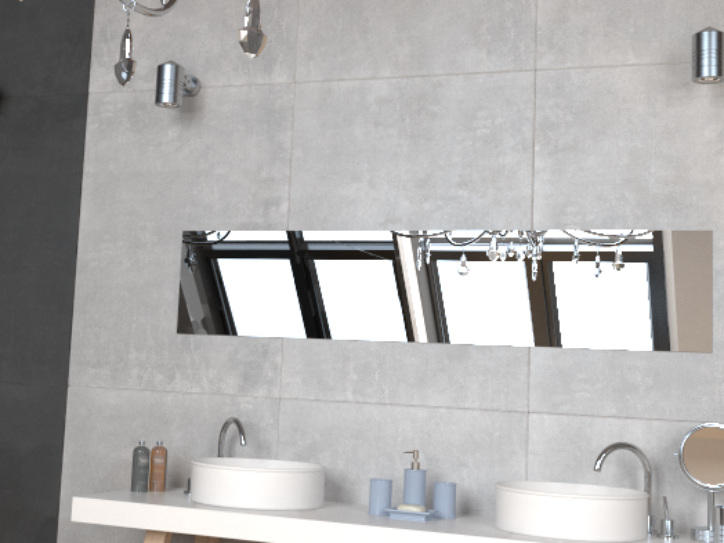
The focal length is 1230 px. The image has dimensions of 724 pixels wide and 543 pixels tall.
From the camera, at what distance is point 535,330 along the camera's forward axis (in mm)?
4031

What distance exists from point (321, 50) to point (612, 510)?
1.89 meters

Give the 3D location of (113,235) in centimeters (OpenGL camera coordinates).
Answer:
(-94, 14, -458)

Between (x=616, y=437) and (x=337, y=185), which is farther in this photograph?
(x=337, y=185)

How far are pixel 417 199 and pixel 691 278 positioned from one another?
0.92 m

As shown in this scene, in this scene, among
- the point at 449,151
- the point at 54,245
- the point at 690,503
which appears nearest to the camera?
the point at 690,503

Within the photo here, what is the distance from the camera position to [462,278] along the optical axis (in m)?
4.12

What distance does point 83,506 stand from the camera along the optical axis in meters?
3.86

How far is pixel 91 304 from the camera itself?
458 cm

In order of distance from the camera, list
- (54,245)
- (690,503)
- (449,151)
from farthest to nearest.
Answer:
(54,245) > (449,151) > (690,503)

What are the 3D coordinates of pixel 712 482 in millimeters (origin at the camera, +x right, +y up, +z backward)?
(1023, -617, -3719)

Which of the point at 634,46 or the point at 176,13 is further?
the point at 176,13

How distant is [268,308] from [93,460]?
0.89 metres

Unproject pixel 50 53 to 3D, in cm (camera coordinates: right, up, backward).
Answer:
(-115, 81, -442)

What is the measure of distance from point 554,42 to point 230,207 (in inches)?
50.5

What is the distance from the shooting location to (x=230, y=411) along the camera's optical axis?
14.3 feet

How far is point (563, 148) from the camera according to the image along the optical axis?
160 inches

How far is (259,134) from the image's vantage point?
4421mm

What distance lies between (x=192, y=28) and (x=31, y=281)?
112 cm

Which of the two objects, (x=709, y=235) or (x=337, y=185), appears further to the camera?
(x=337, y=185)

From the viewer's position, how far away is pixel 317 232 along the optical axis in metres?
4.31

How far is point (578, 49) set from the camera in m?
4.08

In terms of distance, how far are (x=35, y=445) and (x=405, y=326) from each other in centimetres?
141
